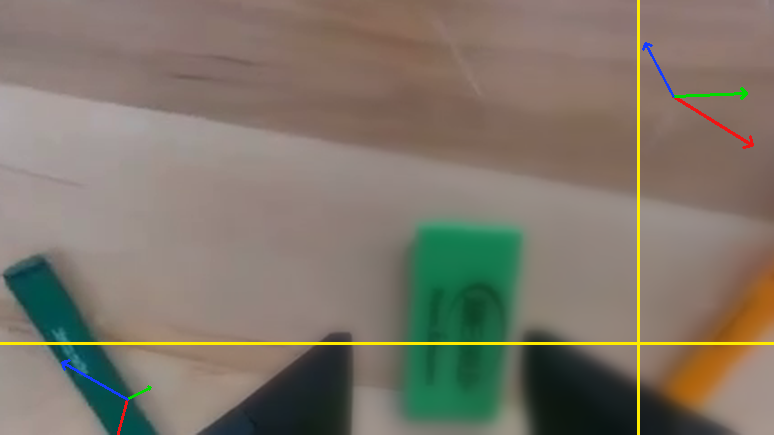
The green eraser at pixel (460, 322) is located 0.01 m from the end effector's fingertips.
